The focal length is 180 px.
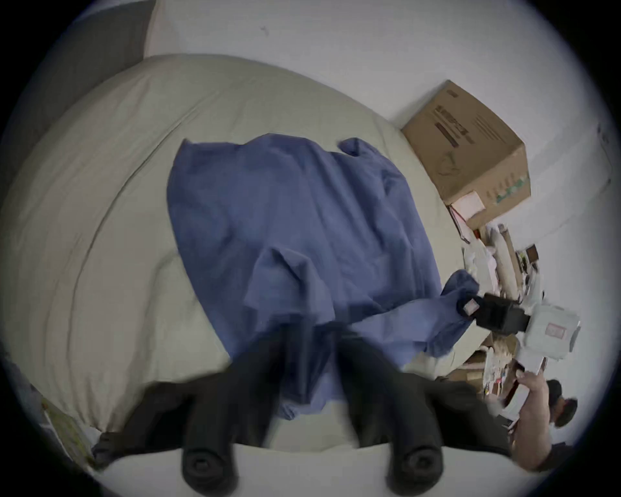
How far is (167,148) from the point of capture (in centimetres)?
18.0

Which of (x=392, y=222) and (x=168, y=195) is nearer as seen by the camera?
(x=168, y=195)

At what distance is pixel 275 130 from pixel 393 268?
12.69 inches

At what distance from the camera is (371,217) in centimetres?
28.9

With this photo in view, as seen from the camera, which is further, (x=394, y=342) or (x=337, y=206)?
(x=337, y=206)

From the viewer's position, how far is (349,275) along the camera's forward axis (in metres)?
0.23

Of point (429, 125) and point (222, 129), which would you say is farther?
point (429, 125)

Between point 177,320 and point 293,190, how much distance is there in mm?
201

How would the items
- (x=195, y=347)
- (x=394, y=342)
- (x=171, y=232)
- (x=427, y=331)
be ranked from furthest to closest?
(x=427, y=331)
(x=394, y=342)
(x=171, y=232)
(x=195, y=347)

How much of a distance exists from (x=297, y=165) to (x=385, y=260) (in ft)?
0.66

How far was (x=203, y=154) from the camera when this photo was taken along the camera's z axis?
19.7 centimetres

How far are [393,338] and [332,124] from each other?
50.1 centimetres

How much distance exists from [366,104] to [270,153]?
92.7cm

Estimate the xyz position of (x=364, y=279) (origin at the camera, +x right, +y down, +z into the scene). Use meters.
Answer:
(0.072, 0.040, 0.237)

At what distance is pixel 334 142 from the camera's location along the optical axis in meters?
0.37

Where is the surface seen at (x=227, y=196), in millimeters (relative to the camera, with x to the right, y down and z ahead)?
(-95, -60, 190)

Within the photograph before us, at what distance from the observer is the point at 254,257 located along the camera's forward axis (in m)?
0.17

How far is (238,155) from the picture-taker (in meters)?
0.22

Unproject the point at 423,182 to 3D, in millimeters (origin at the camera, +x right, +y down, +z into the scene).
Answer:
(426, -253, 585)

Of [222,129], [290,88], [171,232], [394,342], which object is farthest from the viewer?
[290,88]

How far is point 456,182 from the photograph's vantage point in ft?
1.99

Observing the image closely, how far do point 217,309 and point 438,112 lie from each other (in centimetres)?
122.4

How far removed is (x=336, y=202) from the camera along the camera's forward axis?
27.0 centimetres
